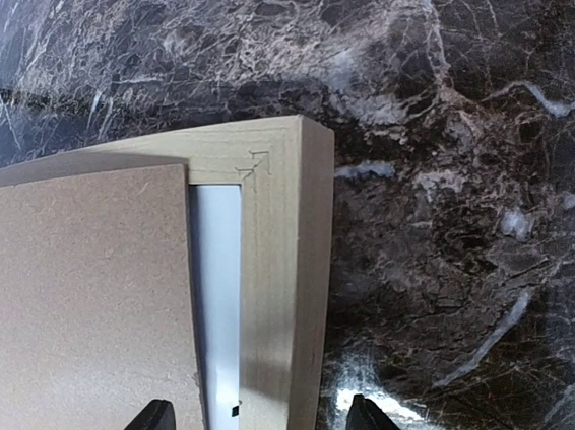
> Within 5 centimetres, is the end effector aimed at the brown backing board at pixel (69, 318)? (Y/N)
N
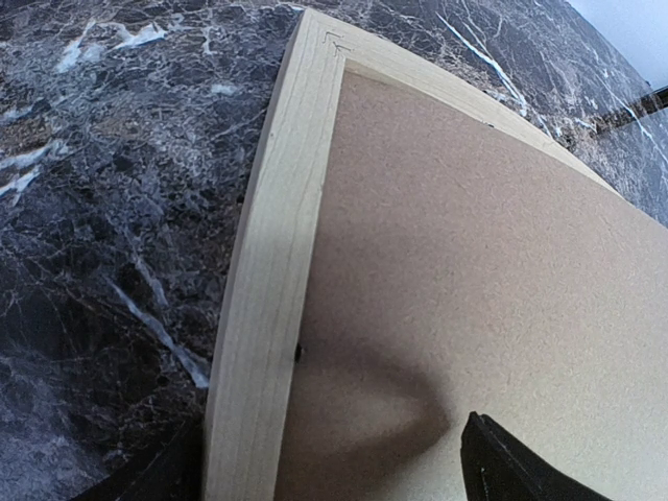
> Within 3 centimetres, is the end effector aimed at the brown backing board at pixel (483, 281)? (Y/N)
N
